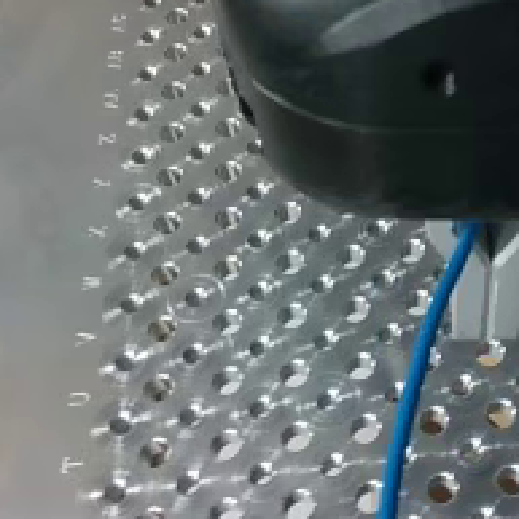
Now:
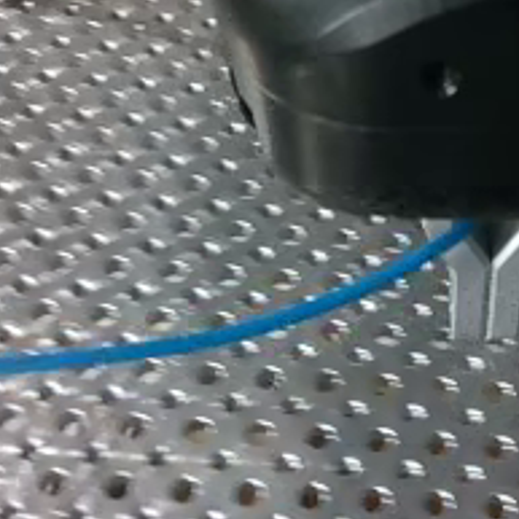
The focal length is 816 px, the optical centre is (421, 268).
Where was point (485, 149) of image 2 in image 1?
on the gripper
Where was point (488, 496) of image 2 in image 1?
out of view
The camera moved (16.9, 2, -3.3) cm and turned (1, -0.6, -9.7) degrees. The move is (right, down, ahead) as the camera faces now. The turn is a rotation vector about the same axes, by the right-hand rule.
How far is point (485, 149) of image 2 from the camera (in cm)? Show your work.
Match in image 1: it moves with the camera, so can't triangulate
Depth by eye ≈ 8.8 cm
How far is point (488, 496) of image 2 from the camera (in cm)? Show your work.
Match in image 1: out of view, so can't triangulate
Depth by eye ≈ 26.5 cm
